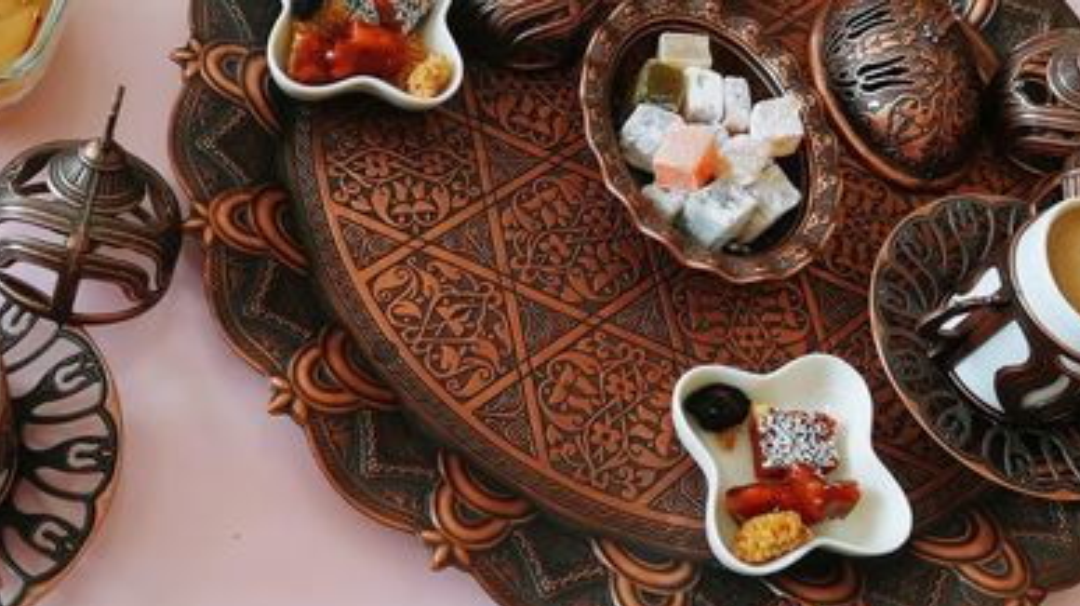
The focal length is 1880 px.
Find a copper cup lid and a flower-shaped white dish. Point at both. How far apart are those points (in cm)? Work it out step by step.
Copper cup lid: pixel (82, 230), depth ≈ 54.8 cm
Flower-shaped white dish: pixel (855, 459), depth ≈ 60.1 cm
Difference in the image plane ≈ 24.6 cm
Depth difference = 60.1 − 54.8 = 5.3 cm
Total distance = √(difference in the image plane² + depth difference²) = √(24.6² + 5.3²) = 25.2 cm
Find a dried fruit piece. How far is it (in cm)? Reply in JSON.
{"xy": [793, 498], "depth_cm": 57.8}
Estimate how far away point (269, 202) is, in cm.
60.5
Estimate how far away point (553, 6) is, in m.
0.630
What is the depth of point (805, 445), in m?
0.590
